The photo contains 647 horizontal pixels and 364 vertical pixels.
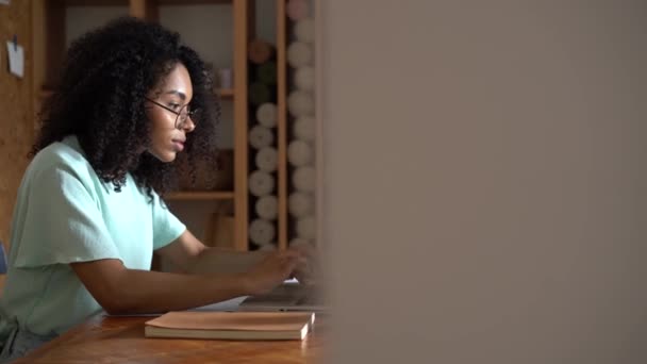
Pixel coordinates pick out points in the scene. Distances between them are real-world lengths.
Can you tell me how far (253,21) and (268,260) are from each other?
6.03 feet

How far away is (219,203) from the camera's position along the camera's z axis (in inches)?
125

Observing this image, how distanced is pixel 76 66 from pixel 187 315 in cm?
81

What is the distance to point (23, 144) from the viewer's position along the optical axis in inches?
119

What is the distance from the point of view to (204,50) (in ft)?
10.4

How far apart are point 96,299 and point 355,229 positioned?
3.99 feet

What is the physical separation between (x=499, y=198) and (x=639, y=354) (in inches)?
2.4

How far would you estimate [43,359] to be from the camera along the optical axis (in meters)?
0.89

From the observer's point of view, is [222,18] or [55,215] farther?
[222,18]

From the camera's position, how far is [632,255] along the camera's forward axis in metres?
0.22

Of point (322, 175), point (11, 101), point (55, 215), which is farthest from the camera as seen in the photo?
point (11, 101)

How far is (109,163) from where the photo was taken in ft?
5.15

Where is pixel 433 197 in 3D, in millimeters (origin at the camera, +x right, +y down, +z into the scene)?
(31, 4, 215)

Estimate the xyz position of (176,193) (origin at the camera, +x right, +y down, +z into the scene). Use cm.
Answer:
(-57, 4, 298)

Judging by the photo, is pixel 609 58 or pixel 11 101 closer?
pixel 609 58

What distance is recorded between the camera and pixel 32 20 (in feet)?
9.76

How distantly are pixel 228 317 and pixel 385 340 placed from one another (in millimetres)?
908

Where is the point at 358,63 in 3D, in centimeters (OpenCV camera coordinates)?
(1, -3, 21)

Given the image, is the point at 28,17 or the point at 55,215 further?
the point at 28,17

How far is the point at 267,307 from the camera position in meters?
1.28

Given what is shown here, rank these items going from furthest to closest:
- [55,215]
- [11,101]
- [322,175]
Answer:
1. [11,101]
2. [55,215]
3. [322,175]

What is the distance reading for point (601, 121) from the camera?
0.22 metres

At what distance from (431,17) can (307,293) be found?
4.09 feet
